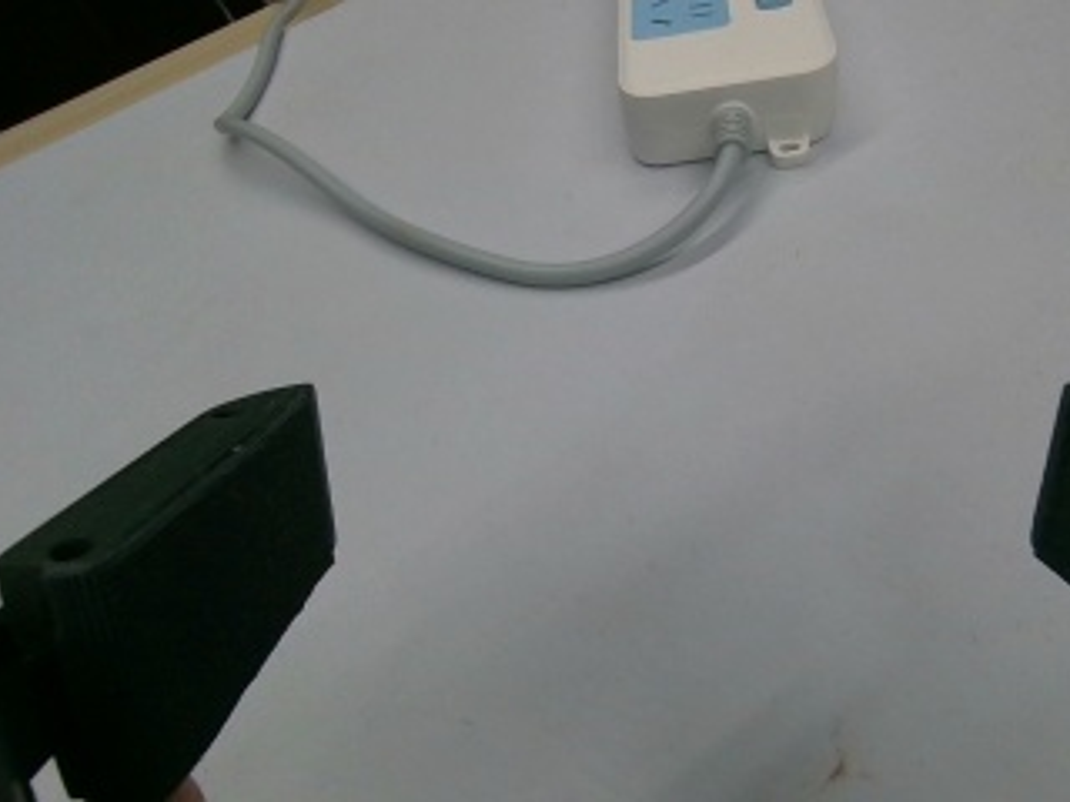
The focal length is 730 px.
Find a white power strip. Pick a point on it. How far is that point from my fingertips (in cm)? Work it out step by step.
Where the fingertips would meet: at (693, 414), depth ≈ 11.2 cm
White power strip: at (710, 51), depth ≈ 23.9 cm
Ahead = object depth - fingertip depth = 23.9 - 11.2 = 12.7 cm
Right of the fingertips ≈ 1.7 cm
Down from the fingertips ≈ -11.8 cm
Total distance = √(ahead² + right² + down²) = √(12.7² + 1.7² + (-11.8)²) = 17.4 cm
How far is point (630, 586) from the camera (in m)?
0.17
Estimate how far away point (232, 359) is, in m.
0.24
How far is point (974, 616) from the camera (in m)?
0.15
